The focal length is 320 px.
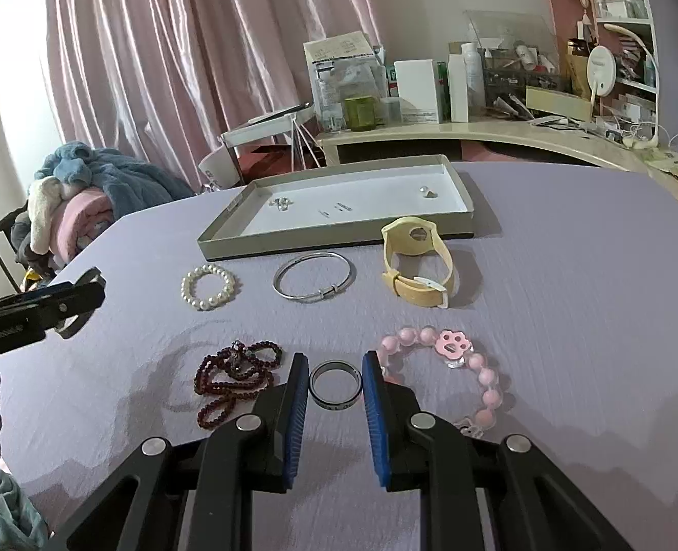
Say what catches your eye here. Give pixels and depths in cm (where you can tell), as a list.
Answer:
- cloth (592, 309): 18.3 cm
- dark ring (335, 387)

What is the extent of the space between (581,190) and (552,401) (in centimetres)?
33.8

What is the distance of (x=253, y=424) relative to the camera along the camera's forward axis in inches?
2.80

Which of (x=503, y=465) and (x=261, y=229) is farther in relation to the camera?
(x=261, y=229)

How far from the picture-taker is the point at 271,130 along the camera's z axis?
73.7 centimetres

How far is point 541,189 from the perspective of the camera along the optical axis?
346mm

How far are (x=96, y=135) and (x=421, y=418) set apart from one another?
5.785 ft

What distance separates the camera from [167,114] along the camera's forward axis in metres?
1.051

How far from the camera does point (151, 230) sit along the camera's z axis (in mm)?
504

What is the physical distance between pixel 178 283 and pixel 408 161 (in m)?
0.348

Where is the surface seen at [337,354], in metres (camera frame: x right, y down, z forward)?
(-0.001, 0.053, 0.207)

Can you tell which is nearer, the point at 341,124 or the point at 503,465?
the point at 503,465

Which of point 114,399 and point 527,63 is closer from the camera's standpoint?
point 114,399

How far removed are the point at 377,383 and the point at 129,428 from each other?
0.204 metres

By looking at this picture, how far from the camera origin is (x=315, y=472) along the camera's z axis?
0.143m

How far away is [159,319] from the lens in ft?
0.913

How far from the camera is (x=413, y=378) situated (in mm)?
179

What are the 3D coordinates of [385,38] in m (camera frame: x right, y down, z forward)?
(0.158, -0.803, 0.836)
